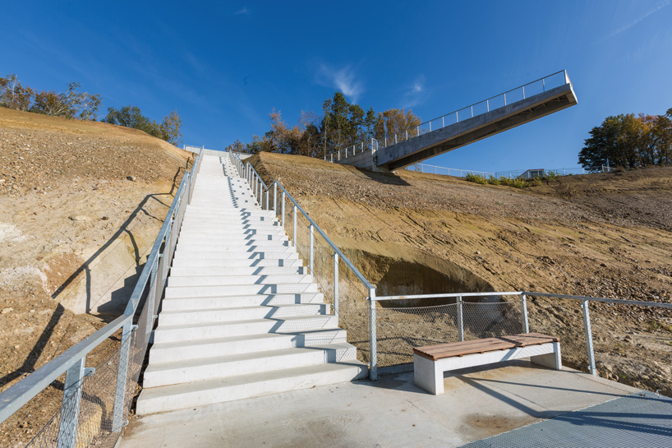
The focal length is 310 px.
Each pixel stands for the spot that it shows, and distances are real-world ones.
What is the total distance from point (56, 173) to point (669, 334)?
16.7 metres

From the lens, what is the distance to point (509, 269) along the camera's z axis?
943 centimetres

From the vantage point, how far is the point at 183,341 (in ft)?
12.8

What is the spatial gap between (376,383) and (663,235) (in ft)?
58.3

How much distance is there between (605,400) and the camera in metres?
3.33

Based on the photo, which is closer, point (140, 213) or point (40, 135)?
point (140, 213)

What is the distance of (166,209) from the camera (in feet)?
29.5

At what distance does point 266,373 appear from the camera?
144 inches

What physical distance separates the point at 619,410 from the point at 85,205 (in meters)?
10.4

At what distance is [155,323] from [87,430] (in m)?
2.28

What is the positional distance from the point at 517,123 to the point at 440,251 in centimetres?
1400

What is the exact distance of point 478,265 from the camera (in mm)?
9383

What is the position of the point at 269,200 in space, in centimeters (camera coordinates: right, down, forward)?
(-261, -91, 1231)

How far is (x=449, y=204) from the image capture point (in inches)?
618

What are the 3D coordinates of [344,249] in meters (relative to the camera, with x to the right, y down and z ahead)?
(0.26, 0.76, 9.30)

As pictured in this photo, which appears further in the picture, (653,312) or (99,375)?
(653,312)

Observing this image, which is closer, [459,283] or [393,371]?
[393,371]

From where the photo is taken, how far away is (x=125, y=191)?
30.2 ft

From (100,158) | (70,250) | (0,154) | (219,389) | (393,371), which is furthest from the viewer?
(100,158)

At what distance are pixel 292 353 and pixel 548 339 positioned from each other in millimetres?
3605

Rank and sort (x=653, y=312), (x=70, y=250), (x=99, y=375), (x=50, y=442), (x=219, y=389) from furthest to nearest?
(x=653, y=312)
(x=70, y=250)
(x=219, y=389)
(x=99, y=375)
(x=50, y=442)

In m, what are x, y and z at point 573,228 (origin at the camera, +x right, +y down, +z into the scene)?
(10.78, 0.22, 14.21)

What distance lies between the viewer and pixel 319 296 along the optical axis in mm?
5281
